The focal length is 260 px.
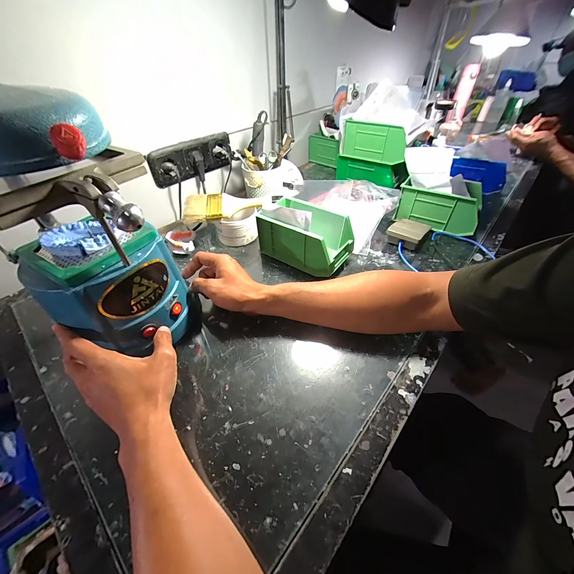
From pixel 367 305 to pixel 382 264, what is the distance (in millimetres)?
177

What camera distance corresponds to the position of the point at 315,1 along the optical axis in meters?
0.518

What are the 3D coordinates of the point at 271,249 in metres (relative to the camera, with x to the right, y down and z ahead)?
(-0.031, -0.075, 0.514)

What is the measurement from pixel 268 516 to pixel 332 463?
0.078 metres

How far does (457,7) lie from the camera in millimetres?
872

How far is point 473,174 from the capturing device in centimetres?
66.5

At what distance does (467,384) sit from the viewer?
1.015 m

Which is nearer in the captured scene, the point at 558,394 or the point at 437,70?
the point at 558,394

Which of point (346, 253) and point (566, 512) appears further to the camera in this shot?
point (346, 253)

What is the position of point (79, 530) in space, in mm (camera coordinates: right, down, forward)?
(-192, 226, 239)

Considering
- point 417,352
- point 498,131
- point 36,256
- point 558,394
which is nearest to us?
point 558,394

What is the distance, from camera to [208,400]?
32.4 cm

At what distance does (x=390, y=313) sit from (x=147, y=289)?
315 millimetres

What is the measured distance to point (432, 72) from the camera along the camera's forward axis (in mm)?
1100

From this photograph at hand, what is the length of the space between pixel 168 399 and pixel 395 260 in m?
0.449

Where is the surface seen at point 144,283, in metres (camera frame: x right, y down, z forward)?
(-0.171, -0.005, 0.309)

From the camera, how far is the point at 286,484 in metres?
0.262

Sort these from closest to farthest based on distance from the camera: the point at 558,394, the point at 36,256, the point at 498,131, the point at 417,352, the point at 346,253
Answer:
the point at 558,394 < the point at 36,256 < the point at 417,352 < the point at 346,253 < the point at 498,131

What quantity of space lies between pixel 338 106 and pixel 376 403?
0.840 m

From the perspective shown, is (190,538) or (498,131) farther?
(498,131)

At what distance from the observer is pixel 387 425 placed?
0.297 metres

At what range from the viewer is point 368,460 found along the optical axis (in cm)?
27.4

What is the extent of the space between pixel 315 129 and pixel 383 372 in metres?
0.873
